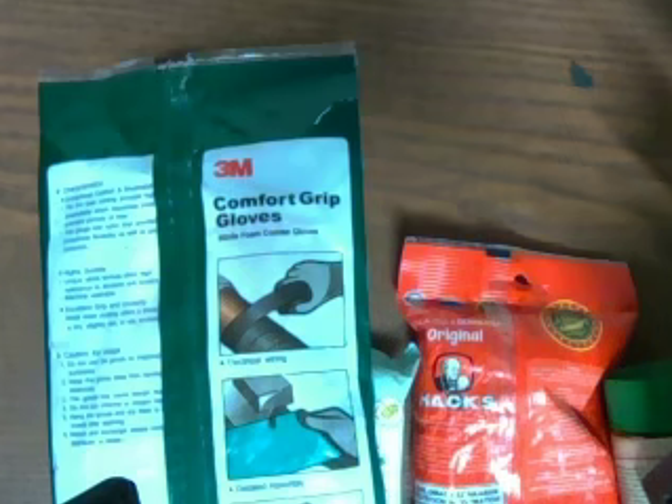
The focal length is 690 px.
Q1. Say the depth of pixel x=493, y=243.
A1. Roughly 306 mm from the viewpoint.

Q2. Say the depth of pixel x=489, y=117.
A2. Roughly 334 mm from the viewpoint.

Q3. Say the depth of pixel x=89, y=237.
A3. Roughly 298 mm from the viewpoint.

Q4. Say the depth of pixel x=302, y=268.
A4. Roughly 278 mm from the viewpoint.

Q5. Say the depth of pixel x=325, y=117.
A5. Roughly 292 mm from the viewpoint.

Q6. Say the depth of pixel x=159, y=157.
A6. Roughly 297 mm from the viewpoint.

